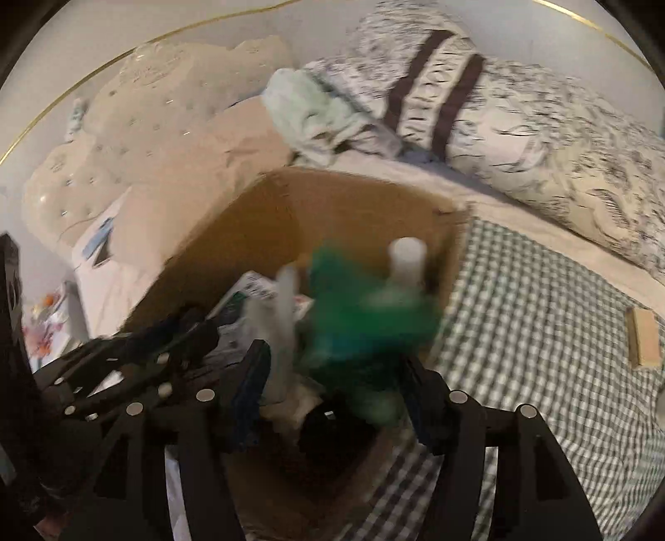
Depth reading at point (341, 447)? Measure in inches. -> 8.4
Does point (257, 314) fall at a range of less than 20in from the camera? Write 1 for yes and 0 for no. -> 1
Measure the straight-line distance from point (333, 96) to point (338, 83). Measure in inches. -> 2.9
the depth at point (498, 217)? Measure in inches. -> 15.0
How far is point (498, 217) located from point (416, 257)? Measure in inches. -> 11.2
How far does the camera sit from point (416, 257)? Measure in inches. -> 8.8
